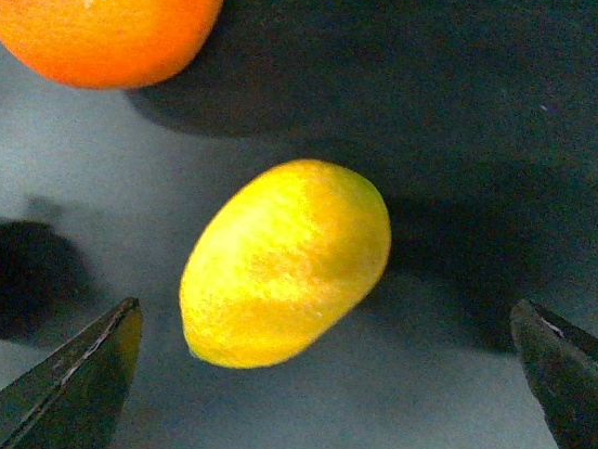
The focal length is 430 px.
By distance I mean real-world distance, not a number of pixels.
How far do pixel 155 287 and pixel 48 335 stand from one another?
0.06m

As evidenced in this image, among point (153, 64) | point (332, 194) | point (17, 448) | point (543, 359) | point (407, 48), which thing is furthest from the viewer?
point (407, 48)

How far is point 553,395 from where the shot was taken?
0.294 feet

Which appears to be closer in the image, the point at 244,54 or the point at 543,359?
the point at 543,359

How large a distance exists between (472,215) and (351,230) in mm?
67

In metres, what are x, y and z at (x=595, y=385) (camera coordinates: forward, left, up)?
(0.078, -0.053, -0.029)

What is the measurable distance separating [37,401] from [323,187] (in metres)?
0.08

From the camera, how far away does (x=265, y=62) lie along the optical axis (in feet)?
0.62

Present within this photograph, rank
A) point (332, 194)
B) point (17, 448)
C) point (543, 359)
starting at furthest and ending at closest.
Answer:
1. point (332, 194)
2. point (543, 359)
3. point (17, 448)

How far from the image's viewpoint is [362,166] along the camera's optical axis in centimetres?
17.4

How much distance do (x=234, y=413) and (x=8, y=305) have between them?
0.12 meters

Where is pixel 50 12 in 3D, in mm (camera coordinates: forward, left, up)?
(125, 75, 64)

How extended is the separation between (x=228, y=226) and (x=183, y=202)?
68 millimetres

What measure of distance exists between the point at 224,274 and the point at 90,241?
0.11m

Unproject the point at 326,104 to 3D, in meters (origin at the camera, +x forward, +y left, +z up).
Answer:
(0.181, -0.012, 0.050)

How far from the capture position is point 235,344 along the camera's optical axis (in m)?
0.12

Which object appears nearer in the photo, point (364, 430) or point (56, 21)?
point (56, 21)

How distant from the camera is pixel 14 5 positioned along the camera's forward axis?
0.12m

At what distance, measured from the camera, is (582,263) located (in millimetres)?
158

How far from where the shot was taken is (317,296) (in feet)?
0.39

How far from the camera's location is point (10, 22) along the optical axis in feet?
0.42

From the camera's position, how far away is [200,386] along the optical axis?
0.18 metres

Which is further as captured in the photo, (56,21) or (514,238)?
(514,238)
